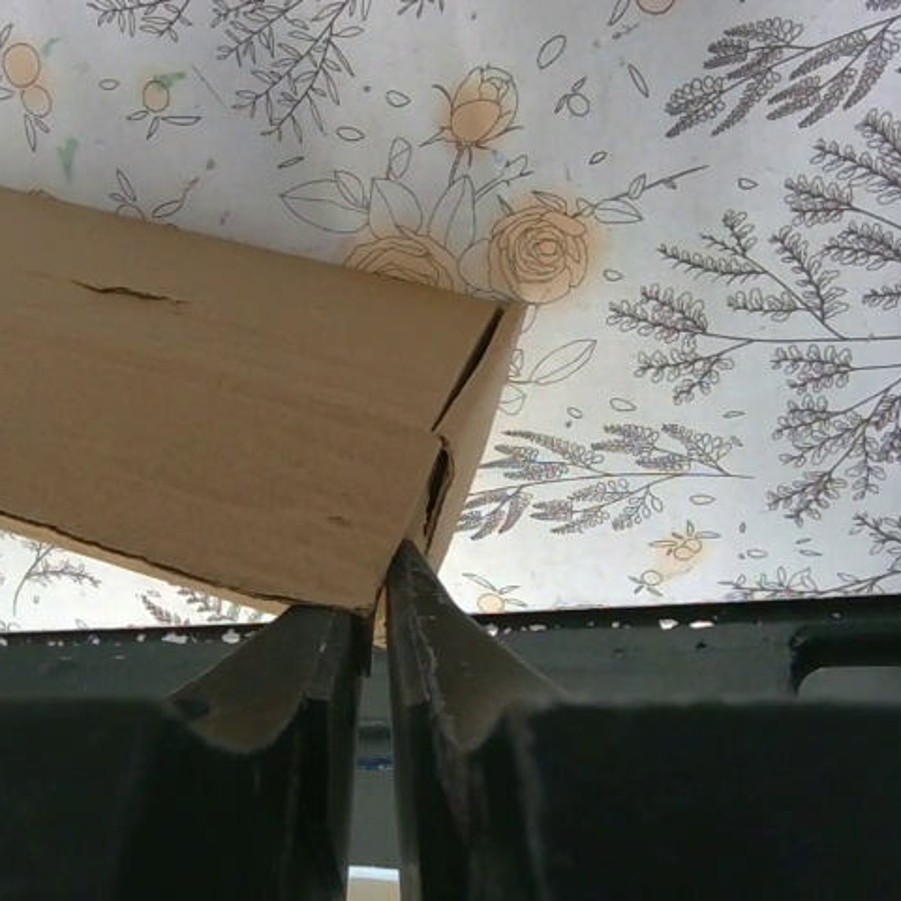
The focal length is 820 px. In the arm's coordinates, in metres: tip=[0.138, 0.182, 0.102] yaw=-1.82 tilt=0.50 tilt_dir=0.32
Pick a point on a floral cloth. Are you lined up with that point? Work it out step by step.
Floral cloth: at (811, 205)
Spot straight below the gripper: (476, 375)
Error right in the picture ≈ 0.079 m
Error up in the picture ≈ 0.051 m
Picture right, in the arm's axes = (cos(yaw), sin(yaw)) = (cos(-1.82), sin(-1.82)) = (-0.247, -0.969)
Picture up, in the arm's axes = (-sin(yaw), cos(yaw)) = (0.969, -0.247)
Move = error right × picture right + error up × picture up = 0.079 × (-0.247, -0.969) + 0.051 × (0.969, -0.247) = (0.030, -0.089) m
Goal = tip + move = (0.138, 0.182) + (0.030, -0.089) = (0.168, 0.093) m
Length of the move = √(0.030² + (-0.089)²) = 0.094 m
Lined up (within 0.02 m)? 0.094 ≥ 0.02, so no
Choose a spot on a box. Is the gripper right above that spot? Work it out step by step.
Box: at (186, 402)
Spot straight below the gripper: (476, 375)
Error right in the picture ≈ -0.032 m
Error up in the picture ≈ 0.030 m, after correcting for the viewing angle (in raw pixels, the point is below the landing spot)
Picture right, in the arm's axes = (cos(yaw), sin(yaw)) = (cos(-1.82), sin(-1.82)) = (-0.247, -0.969)
Picture up, in the arm's axes = (-sin(yaw), cos(yaw)) = (0.969, -0.247)
Move = error right × picture right + error up × picture up = -0.032 × (-0.247, -0.969) + 0.030 × (0.969, -0.247) = (0.037, 0.024) m
Goal = tip + move = (0.138, 0.182) + (0.037, 0.024) = (0.175, 0.206) m
Length of the move = √(0.037² + 0.024²) = 0.044 m
Lined up (within 0.02 m)? 0.044 ≥ 0.02, so no
